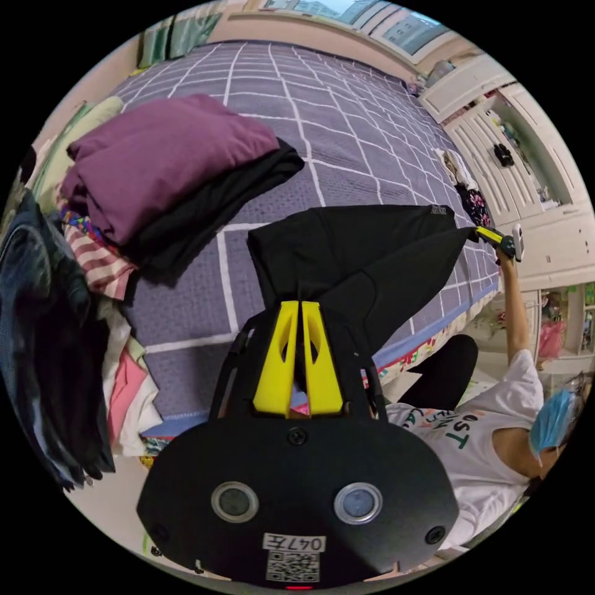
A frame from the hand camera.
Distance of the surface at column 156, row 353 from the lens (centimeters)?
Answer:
Around 18 centimeters.
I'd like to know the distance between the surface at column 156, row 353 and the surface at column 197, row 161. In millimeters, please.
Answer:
Around 235 millimeters.
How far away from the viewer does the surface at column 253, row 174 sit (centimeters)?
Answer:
Around 21 centimeters.
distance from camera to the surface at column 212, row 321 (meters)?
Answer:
Around 0.21 meters.
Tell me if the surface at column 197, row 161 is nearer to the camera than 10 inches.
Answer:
Yes.
